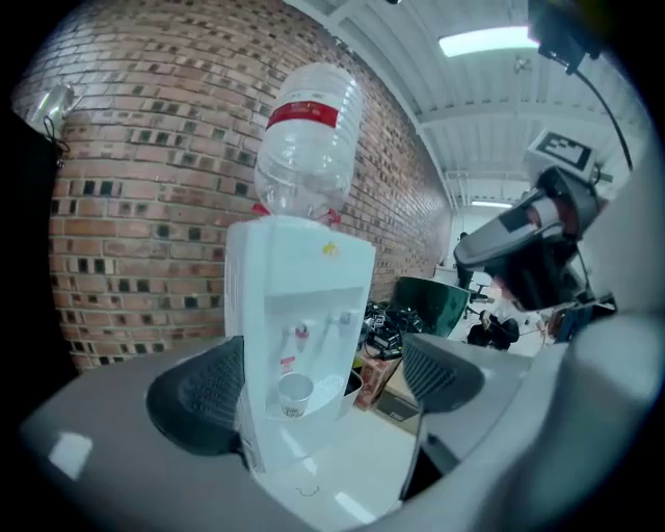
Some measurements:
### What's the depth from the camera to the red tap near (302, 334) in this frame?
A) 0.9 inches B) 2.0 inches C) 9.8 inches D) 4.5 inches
C

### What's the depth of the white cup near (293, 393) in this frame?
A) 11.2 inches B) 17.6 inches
A

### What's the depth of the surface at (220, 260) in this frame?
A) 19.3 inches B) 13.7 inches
A

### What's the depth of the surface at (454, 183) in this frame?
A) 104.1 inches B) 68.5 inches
A

